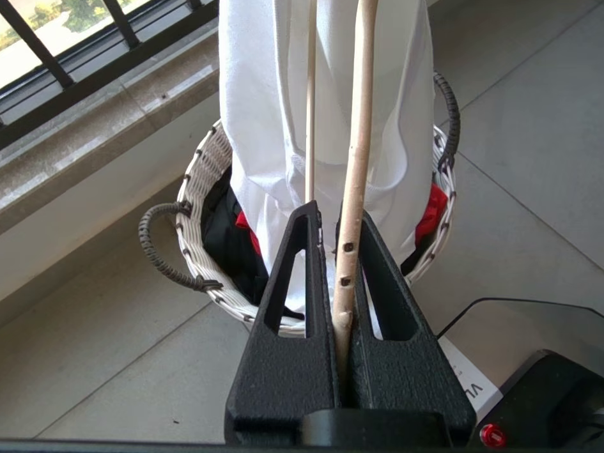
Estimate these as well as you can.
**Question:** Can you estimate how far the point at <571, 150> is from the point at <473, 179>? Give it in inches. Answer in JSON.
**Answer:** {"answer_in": 9.4}

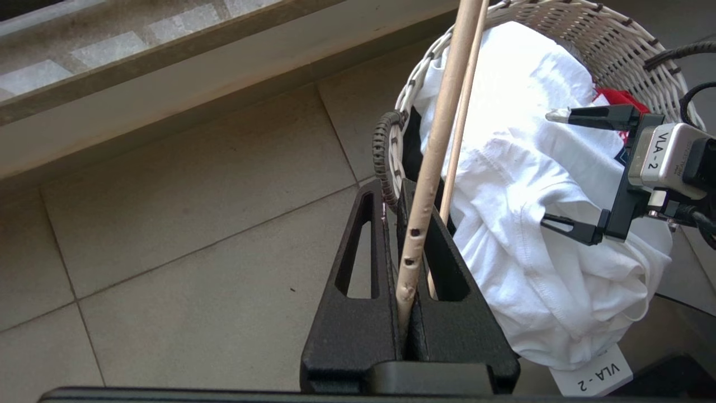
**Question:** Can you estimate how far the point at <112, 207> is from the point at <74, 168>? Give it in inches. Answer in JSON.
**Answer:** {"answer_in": 4.3}

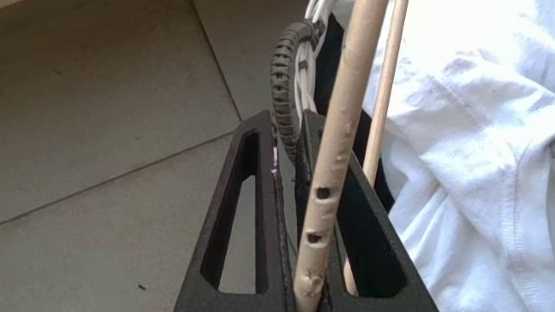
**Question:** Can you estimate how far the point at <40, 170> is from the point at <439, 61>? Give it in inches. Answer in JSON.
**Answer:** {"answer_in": 22.6}

